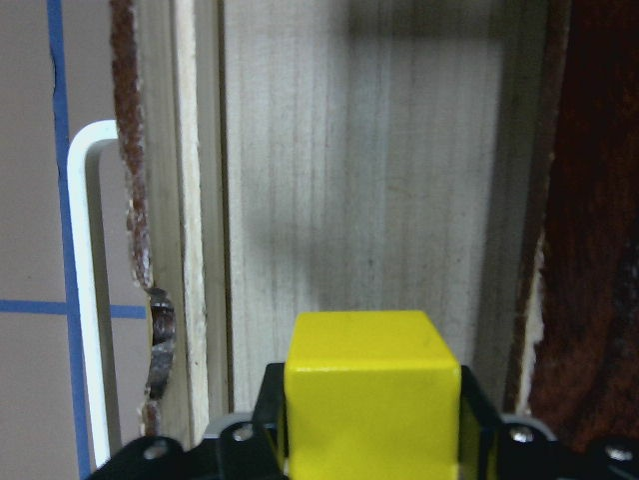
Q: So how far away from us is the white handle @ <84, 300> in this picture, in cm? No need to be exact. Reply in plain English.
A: The range from the camera to the white handle @ <84, 300> is 19 cm.
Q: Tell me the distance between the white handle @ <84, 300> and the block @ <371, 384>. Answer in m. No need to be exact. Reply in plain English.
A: The estimated distance from the block @ <371, 384> to the white handle @ <84, 300> is 0.13 m.
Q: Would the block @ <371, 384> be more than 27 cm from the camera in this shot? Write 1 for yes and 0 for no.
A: 0
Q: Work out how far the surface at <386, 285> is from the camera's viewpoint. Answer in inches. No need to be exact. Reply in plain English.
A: Seen from the camera, the surface at <386, 285> lies at a depth of 9 in.
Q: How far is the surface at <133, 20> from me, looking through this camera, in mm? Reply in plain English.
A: Along the camera's viewing axis, the surface at <133, 20> is 139 mm out.
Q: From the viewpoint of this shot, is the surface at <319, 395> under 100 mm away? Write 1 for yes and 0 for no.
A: 0
